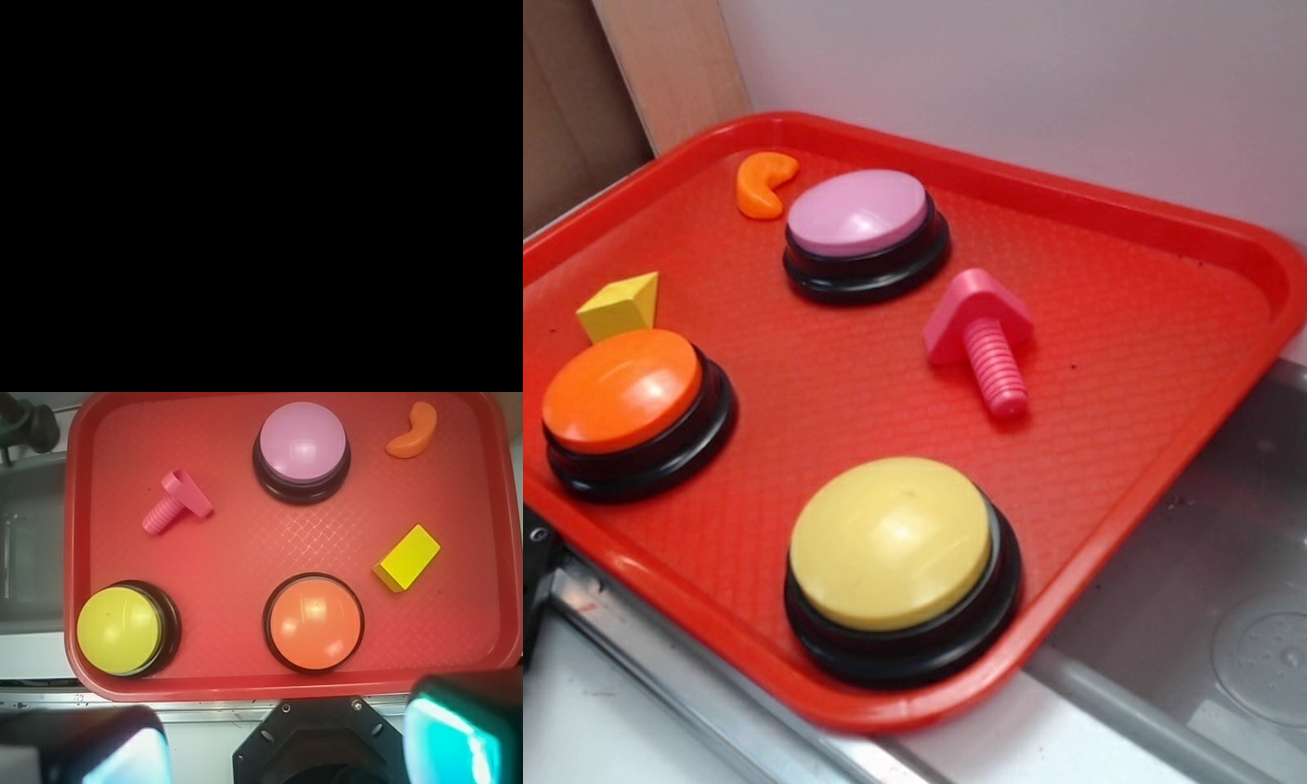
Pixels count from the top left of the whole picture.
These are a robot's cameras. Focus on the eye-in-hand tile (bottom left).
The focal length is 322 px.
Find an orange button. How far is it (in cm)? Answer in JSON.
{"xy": [314, 622], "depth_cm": 25.1}
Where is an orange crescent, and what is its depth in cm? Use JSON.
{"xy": [413, 432], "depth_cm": 28.2}
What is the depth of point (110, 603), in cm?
24.8
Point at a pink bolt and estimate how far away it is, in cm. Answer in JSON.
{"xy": [174, 500], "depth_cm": 26.8}
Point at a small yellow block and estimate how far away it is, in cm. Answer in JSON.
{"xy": [408, 557], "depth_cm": 26.9}
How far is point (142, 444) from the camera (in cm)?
29.5
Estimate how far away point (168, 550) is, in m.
0.289
